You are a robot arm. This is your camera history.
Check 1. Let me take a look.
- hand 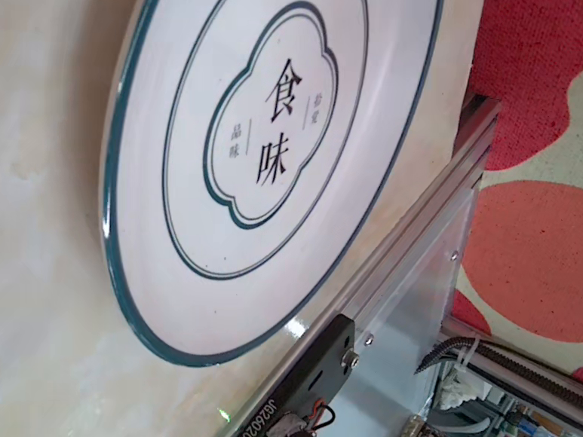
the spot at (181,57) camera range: 14.0 cm
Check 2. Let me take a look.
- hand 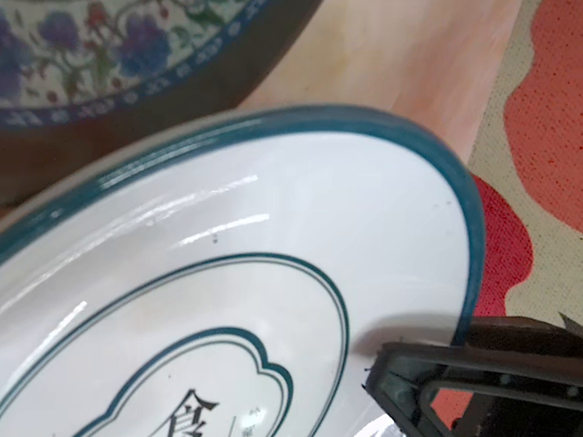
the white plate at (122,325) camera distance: 10.3 cm
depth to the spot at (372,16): 17.4 cm
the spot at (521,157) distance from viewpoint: 42.9 cm
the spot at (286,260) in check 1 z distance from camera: 23.9 cm
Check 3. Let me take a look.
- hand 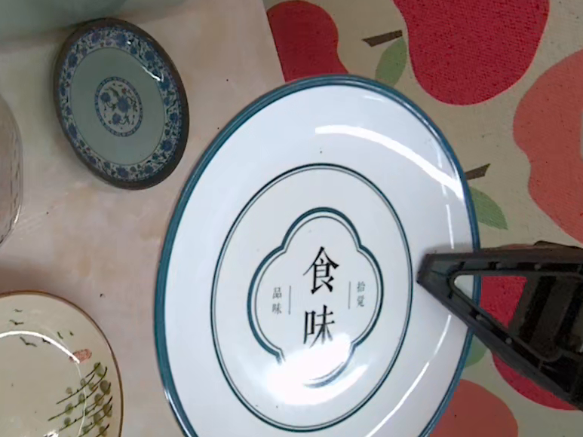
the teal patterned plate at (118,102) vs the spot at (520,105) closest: The teal patterned plate at (118,102)
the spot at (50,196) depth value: 39.3 cm
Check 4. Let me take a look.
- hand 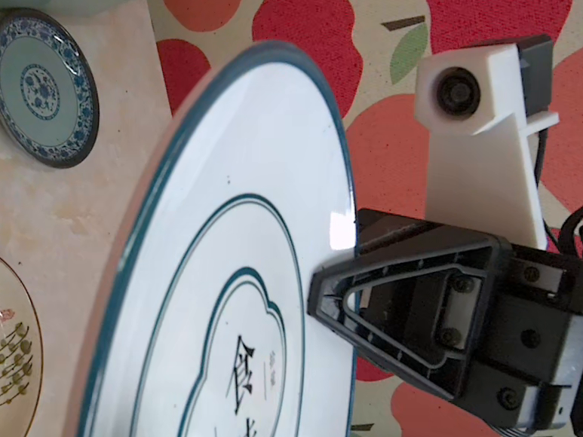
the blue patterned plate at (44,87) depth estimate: 47.1 cm
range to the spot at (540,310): 23.7 cm
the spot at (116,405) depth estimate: 7.3 cm
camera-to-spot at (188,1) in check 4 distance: 74.1 cm
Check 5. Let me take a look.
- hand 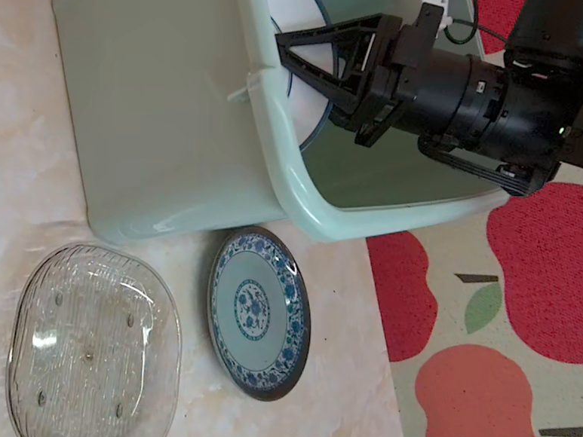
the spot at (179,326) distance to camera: 40.0 cm
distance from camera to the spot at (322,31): 40.6 cm
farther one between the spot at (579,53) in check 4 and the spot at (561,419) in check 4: The spot at (579,53) in check 4
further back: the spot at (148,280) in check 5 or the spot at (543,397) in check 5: The spot at (543,397) in check 5
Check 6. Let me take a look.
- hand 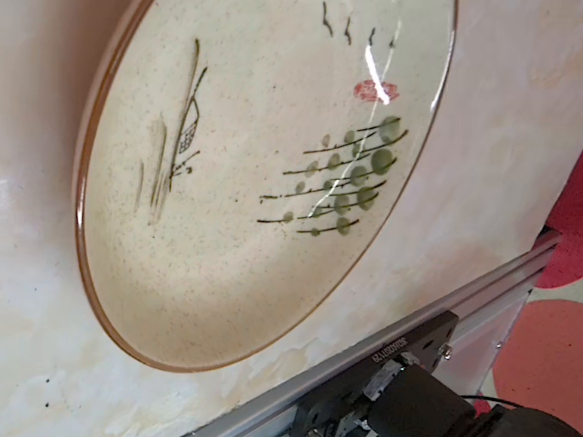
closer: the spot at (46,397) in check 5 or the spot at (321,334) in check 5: The spot at (46,397) in check 5
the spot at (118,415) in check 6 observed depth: 23.7 cm
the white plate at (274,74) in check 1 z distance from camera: 18.2 cm
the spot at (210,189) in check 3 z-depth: 20.0 cm
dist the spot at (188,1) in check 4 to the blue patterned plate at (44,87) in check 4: 33.5 cm
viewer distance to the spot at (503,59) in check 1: 44.5 cm
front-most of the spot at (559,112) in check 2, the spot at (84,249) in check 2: The spot at (84,249) in check 2
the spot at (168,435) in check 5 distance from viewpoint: 38.7 cm
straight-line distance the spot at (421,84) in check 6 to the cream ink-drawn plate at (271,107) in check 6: 7.0 cm
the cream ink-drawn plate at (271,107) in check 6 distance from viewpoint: 21.9 cm
